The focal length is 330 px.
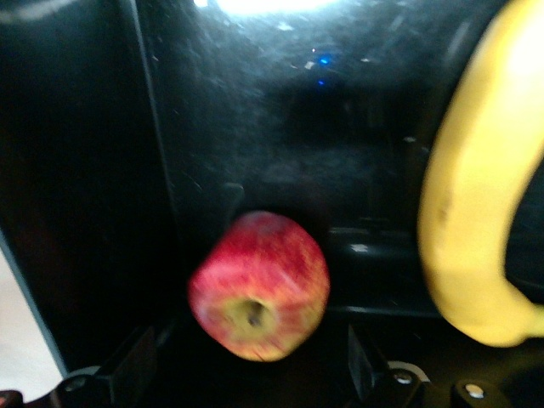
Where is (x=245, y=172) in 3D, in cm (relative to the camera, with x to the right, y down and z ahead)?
(-1.7, -2.0, 19.1)

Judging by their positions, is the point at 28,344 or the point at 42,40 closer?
the point at 42,40

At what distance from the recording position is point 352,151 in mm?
177

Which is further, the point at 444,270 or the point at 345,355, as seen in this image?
the point at 345,355

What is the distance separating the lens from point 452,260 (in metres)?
0.16

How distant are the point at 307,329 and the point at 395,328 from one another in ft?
0.25

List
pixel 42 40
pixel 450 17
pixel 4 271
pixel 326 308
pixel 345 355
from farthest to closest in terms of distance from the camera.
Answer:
1. pixel 4 271
2. pixel 326 308
3. pixel 345 355
4. pixel 450 17
5. pixel 42 40

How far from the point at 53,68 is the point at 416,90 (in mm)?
156

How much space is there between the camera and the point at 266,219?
6.77 inches

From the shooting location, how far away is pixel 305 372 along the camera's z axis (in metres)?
0.18

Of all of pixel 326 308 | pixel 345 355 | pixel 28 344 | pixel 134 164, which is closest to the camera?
pixel 134 164

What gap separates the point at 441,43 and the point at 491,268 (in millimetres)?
109

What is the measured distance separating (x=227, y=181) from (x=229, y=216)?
0.02 meters

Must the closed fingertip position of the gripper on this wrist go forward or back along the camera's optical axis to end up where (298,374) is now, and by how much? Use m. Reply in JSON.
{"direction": "forward", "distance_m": 0.019}

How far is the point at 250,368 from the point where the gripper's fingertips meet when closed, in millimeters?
38

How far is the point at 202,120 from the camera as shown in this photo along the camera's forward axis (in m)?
0.18

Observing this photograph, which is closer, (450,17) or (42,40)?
(42,40)

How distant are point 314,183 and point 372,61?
0.07 meters

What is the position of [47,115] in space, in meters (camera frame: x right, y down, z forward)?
(-0.085, -0.035, 0.122)

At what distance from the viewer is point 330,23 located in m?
0.15

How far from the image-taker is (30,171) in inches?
4.61

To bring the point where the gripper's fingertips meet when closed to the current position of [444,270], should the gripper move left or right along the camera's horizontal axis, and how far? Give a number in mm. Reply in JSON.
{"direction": "right", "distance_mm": 95}

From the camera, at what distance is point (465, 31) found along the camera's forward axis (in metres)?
0.14

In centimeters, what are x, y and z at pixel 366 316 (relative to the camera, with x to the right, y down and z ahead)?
(6.1, 7.2, 21.7)

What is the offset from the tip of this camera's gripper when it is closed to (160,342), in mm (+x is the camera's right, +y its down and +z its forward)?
(-59, 20, 35)

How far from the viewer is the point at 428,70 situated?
6.07 inches

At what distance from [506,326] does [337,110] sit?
5.78 inches
